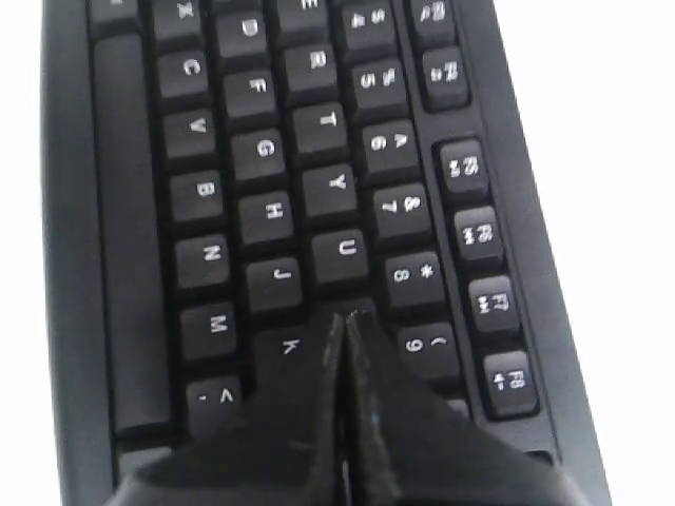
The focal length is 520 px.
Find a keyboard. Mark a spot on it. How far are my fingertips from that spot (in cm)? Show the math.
Where the fingertips would meet: at (343, 377), depth ≈ 12.0 cm
Keyboard: at (265, 158), depth ≈ 14.9 cm
Forward = object depth − fingertip depth = 14.9 − 12.0 = 2.9 cm
Right of the fingertips ≈ -2.2 cm
Down from the fingertips ≈ -5.5 cm
Distance = √(forward² + right² + down²) = √(2.9² + (-2.2)² + (-5.5)²) = 6.6 cm
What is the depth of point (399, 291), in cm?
13.8
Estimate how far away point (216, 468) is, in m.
0.06
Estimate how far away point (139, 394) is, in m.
0.14
